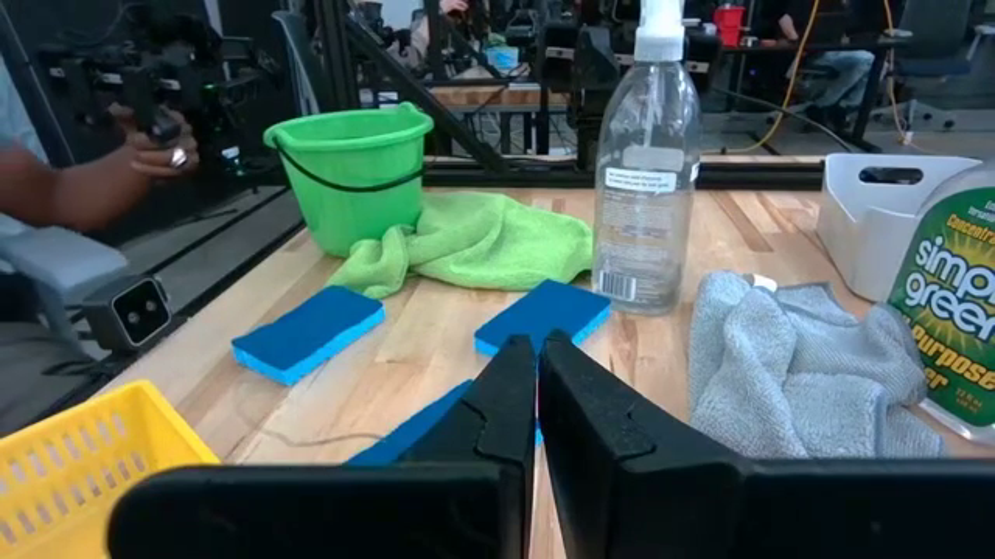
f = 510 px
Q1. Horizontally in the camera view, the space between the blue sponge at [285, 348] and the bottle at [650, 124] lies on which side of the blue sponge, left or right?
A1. Right.

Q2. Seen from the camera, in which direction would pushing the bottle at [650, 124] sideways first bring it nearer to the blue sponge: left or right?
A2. Left.

